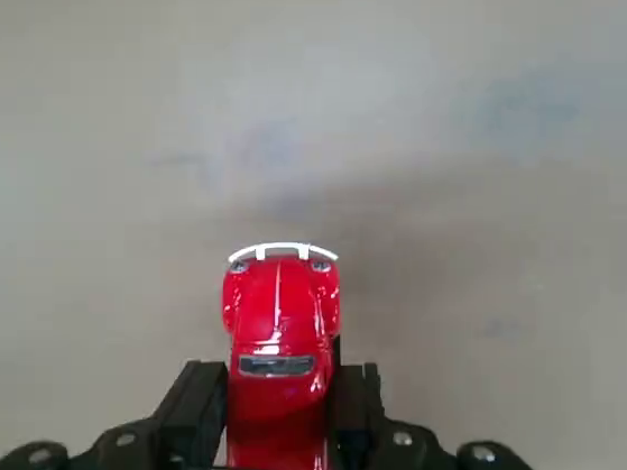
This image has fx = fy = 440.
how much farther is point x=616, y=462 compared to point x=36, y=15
2.8 inches, approximately.
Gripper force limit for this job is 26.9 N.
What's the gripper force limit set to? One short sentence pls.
The gripper force limit is 26.9 N.
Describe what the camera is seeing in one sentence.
A glossy red toy car with a white bumper is between black gripper fingers, in front of a plain, smudged greyish-beige surface.
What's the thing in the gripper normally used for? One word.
Play
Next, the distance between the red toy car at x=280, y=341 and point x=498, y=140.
Close to 12.0 inches.
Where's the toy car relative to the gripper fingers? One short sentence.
The toy car is between the two black gripper fingers.
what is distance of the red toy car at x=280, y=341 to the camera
I'd estimate 5.1 inches.
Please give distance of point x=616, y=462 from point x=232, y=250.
Estimated: 16.8 inches.
